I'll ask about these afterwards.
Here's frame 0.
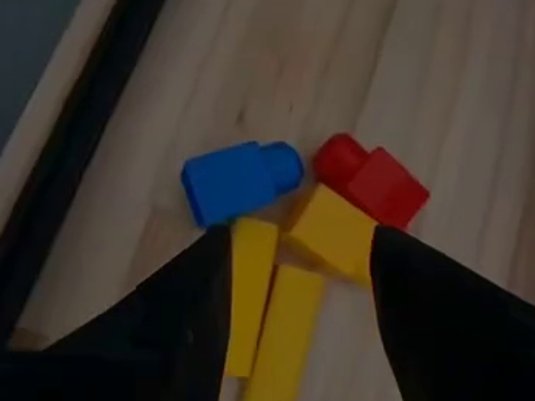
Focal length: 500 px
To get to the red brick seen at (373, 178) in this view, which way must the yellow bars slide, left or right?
right
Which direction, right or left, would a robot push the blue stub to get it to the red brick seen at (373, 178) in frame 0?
right
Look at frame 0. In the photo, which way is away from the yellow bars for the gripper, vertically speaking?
up
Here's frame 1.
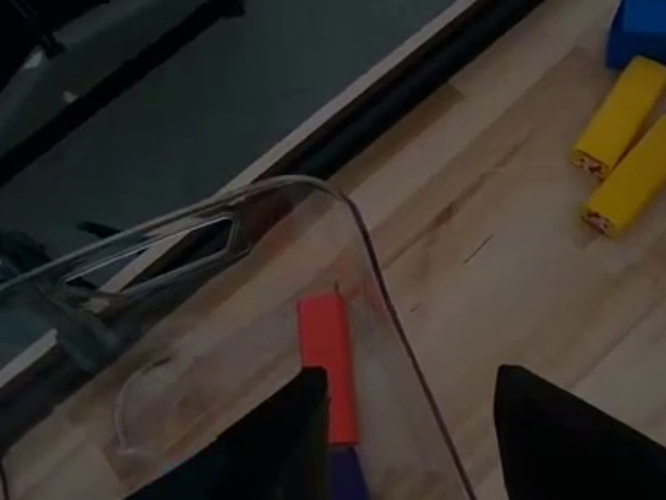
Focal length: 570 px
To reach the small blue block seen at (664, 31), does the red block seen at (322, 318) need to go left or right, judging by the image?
right
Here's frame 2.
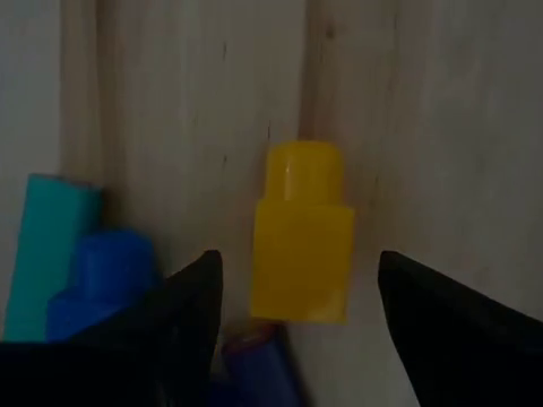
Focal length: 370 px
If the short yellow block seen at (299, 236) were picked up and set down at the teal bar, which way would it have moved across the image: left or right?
left
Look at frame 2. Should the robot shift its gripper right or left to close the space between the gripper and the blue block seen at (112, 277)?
left
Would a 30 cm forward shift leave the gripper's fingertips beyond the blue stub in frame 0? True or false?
true
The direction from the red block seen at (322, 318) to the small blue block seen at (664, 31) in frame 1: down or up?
up
